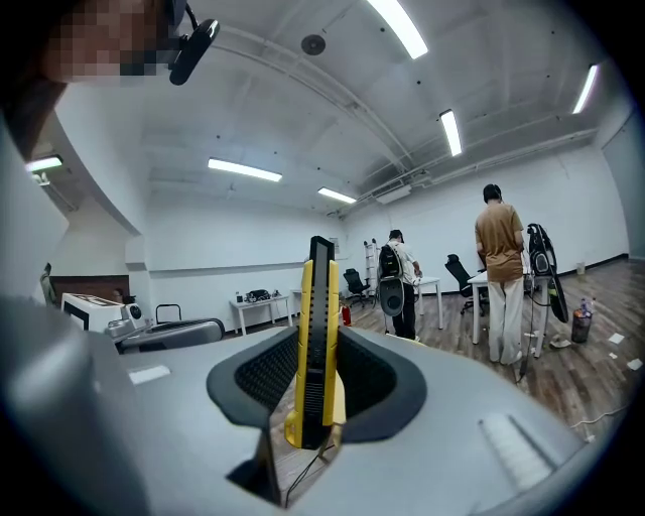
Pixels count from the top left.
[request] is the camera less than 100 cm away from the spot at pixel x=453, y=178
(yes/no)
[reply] no
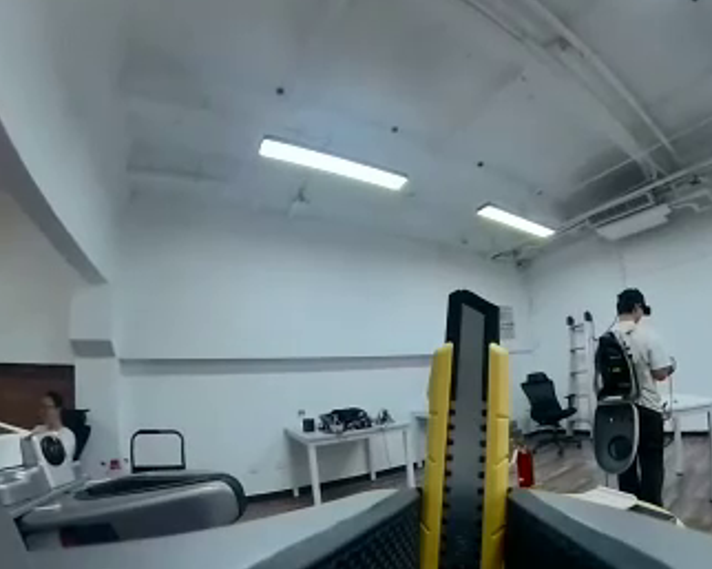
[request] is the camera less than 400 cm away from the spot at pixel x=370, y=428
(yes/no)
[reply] yes
